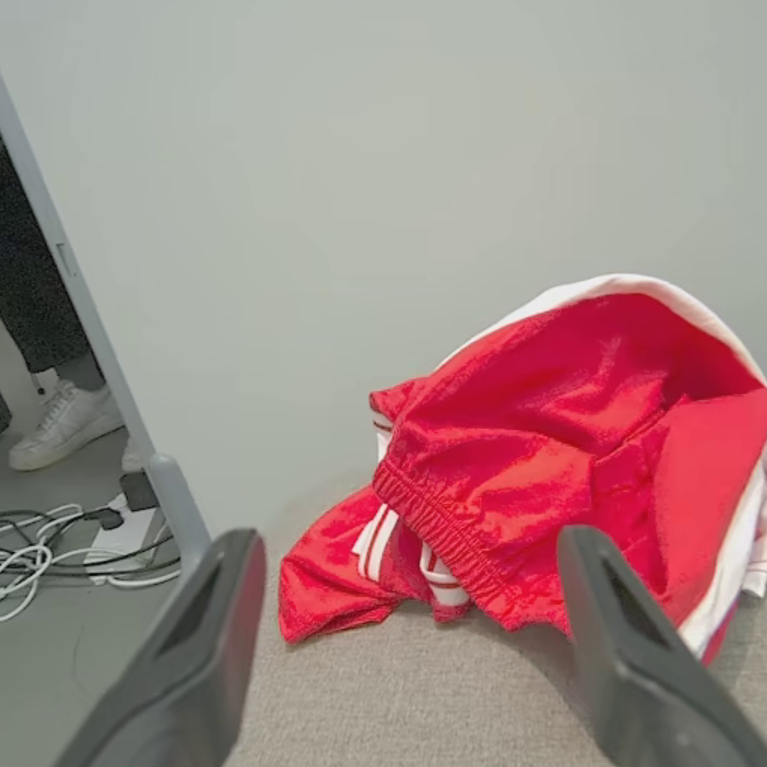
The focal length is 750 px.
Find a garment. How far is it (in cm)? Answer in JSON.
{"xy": [564, 466], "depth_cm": 33.2}
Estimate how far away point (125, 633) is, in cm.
102.1
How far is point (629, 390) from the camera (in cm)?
36.0
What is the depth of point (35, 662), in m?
1.019
